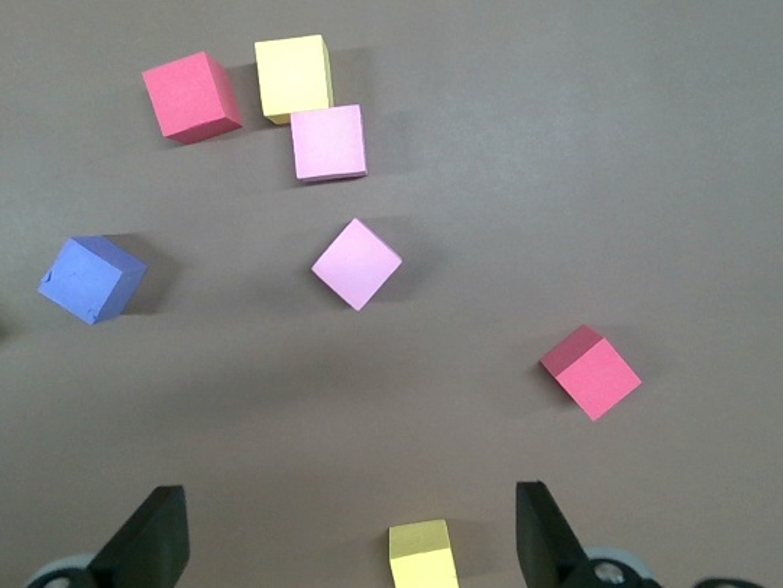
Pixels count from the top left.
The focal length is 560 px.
Does the yellow cube at (294,73) lie closer than 200 millimetres to the tips of the claw? Return a boolean. Answer: False
Could you work out how far sideways the hand must move to line up with the small purple foam cube at (326,133) in millimeters? Reply in plain English. Answer: That's 43 millimetres left.
How much more must the gripper move forward for its fingers to be level with the purple block at (355,265) in millimeters? Reply in plain English. Answer: Around 361 millimetres to go.
need the TCP aimed at the purple block at (355,265), camera frame up or down? Reply in plain English. Answer: Camera frame says up.
